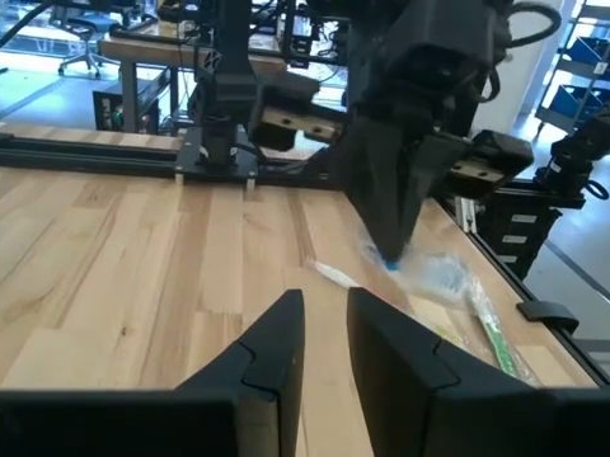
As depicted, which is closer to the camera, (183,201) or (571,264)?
(183,201)

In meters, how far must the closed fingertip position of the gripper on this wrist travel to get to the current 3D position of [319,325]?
0.289

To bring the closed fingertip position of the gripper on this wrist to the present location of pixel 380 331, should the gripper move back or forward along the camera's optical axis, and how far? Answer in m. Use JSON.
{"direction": "back", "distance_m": 0.031}

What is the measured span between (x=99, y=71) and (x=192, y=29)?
2834 mm

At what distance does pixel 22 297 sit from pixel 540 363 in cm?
48.3

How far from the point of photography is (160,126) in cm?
242.0

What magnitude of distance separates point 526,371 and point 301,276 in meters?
0.232

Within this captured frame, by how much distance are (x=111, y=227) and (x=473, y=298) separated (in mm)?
424

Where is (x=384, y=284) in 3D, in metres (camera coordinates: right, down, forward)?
(0.088, 0.063, 0.463)

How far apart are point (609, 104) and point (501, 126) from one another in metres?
3.678

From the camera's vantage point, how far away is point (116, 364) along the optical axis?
0.316m

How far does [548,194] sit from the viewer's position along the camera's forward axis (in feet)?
2.372

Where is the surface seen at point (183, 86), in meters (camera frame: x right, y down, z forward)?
(-0.860, -1.002, 2.883)

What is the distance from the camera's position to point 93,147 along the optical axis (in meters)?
0.629

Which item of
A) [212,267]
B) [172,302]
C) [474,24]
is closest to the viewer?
[474,24]

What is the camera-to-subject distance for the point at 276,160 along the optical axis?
26.48 inches

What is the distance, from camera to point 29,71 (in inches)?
158.11

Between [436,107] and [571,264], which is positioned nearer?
[436,107]

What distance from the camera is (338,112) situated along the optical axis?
267 mm

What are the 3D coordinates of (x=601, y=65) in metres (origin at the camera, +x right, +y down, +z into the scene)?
(2.557, -1.408, 3.611)

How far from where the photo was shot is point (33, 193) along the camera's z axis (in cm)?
52.4

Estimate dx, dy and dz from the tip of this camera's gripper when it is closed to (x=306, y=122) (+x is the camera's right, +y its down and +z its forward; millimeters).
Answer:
(-5, -87, 151)

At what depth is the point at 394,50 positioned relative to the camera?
0.809 feet

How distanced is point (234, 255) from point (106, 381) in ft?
0.655

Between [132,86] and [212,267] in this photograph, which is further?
[132,86]

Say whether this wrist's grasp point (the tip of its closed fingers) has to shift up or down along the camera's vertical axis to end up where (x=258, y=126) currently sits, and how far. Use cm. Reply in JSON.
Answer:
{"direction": "up", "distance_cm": 8.7}

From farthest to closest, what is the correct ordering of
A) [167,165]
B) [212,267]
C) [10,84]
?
[10,84] → [167,165] → [212,267]
